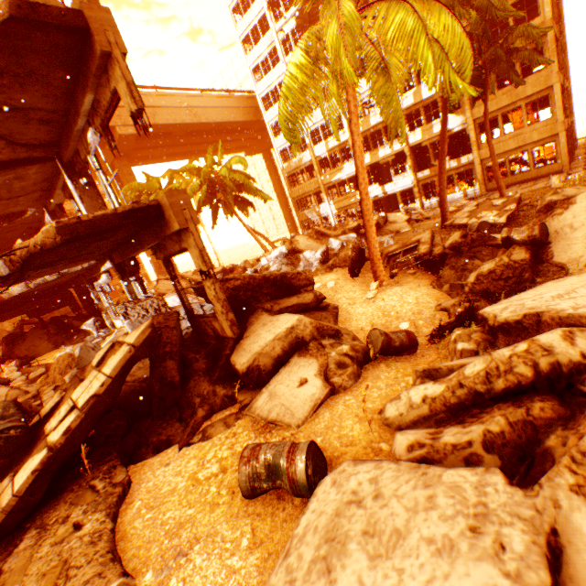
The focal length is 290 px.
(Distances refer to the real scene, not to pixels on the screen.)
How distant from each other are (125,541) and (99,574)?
0.48 meters

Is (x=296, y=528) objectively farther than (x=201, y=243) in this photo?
No

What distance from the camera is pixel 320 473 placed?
10.2 ft

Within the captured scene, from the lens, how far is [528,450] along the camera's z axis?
8.27ft

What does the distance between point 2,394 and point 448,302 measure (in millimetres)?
12352

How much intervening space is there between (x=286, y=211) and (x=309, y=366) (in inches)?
1857

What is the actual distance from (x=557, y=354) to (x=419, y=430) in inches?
57.0

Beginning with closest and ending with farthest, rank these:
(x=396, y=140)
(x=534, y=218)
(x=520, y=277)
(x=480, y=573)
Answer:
(x=480, y=573)
(x=520, y=277)
(x=534, y=218)
(x=396, y=140)

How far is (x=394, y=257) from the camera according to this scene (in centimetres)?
1110

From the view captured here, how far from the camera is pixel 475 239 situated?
852 cm

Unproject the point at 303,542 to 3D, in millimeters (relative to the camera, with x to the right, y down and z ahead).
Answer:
(77, 1830, 2148)

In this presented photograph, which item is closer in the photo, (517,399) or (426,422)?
(517,399)

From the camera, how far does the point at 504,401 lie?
2.89 metres

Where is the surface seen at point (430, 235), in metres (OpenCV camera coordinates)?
(4.79, -1.99, 10.18)

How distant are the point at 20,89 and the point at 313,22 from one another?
3510cm

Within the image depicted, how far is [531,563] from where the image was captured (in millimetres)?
1418

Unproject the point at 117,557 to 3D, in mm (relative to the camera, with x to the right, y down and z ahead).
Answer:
(-1858, 2800, 3105)

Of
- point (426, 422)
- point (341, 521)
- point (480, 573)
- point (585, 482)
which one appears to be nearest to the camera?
point (480, 573)

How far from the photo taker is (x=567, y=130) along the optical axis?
22.8 meters

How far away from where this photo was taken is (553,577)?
1.40 meters

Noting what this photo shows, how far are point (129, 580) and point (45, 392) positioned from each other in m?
6.16

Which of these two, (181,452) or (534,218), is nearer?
(181,452)

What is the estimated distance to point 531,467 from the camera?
242 cm
